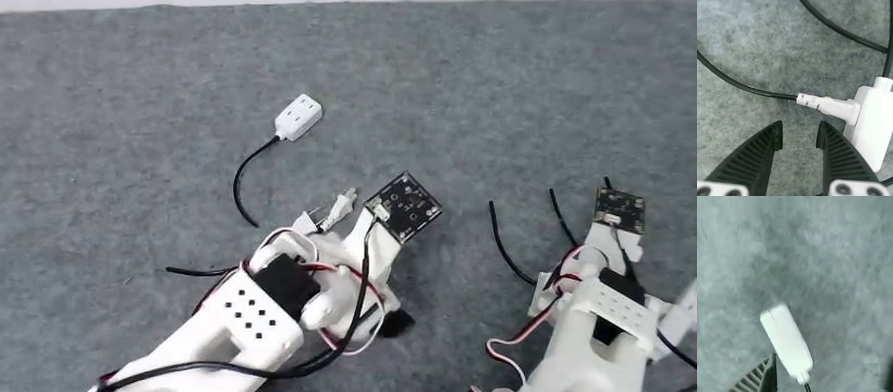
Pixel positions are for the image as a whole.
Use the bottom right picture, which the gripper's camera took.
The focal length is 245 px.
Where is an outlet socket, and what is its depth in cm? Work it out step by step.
Pixel: (787, 343)
Opposite edges: (771, 308), (808, 381)
Size in the image = √((808 - 771)² + (381 - 308)²) = 82 px
Real size ≈ 6.0 cm
Distance from the camera = focal length × real size / size in the image = 245 × 6.0 / 82 = 17.9 cm
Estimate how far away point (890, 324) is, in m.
0.176
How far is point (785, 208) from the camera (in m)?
0.169
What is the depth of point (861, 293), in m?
0.174
